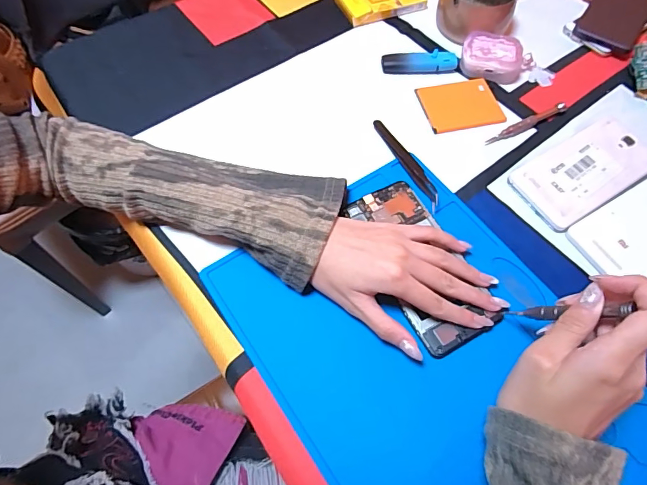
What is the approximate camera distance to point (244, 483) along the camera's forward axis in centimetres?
44.2

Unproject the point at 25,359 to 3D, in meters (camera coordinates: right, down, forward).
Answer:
(-0.722, 0.285, 1.100)

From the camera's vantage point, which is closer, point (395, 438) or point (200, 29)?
point (395, 438)

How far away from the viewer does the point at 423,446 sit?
295mm

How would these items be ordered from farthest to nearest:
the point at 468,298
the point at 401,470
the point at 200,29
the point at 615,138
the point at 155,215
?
1. the point at 200,29
2. the point at 615,138
3. the point at 155,215
4. the point at 468,298
5. the point at 401,470

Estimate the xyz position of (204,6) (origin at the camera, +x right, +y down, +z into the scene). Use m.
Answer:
(-0.142, -0.284, 0.528)

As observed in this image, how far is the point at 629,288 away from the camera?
230 millimetres

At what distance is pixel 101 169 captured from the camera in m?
0.35

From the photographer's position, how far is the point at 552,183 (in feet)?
1.27

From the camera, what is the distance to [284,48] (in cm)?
49.4

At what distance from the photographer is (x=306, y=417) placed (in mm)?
306

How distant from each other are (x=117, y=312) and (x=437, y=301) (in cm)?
106.0

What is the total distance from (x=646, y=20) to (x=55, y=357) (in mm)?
1343

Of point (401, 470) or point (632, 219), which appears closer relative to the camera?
point (401, 470)

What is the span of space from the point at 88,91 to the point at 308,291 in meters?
0.33

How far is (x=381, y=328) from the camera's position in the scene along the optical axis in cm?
31.5

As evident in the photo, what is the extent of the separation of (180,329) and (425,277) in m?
0.95

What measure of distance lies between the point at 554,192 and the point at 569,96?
154 millimetres

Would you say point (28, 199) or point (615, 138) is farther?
point (615, 138)

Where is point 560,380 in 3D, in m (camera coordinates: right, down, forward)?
(0.132, 0.077, 0.230)

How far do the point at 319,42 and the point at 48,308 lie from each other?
41.57 inches

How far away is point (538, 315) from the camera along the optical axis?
295 mm

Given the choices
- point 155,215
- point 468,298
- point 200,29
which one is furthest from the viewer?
point 200,29
